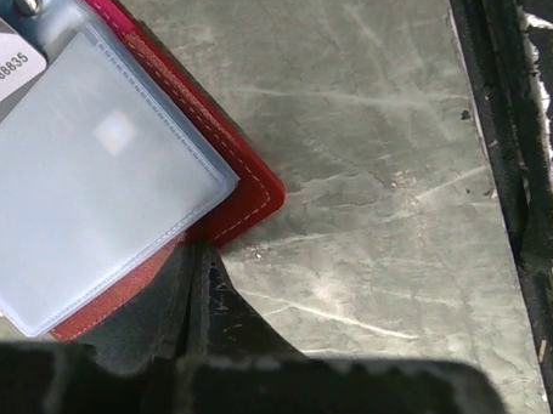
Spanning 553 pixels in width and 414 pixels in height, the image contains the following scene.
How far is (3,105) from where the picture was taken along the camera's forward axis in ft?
0.43

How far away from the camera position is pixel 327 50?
11.9cm

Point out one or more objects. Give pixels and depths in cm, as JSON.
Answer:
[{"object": "red cover", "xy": [248, 203], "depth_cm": 14.1}]

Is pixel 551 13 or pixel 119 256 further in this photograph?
pixel 119 256

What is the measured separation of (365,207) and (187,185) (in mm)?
46

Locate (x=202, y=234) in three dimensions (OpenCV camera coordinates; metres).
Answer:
(-0.021, 0.008, 0.147)

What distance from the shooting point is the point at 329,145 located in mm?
131

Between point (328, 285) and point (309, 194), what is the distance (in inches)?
1.20

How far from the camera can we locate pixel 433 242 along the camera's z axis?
14.1cm

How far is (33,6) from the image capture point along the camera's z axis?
11.7cm

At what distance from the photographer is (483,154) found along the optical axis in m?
0.13

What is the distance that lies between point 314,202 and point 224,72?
0.04 m

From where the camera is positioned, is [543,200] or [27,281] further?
[27,281]

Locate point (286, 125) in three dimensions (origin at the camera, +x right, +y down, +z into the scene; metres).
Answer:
(0.002, -0.020, 0.131)

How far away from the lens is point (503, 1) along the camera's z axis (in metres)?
0.11

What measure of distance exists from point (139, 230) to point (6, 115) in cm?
4.6

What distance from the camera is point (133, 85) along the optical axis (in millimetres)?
124

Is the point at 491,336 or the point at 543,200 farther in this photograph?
the point at 491,336
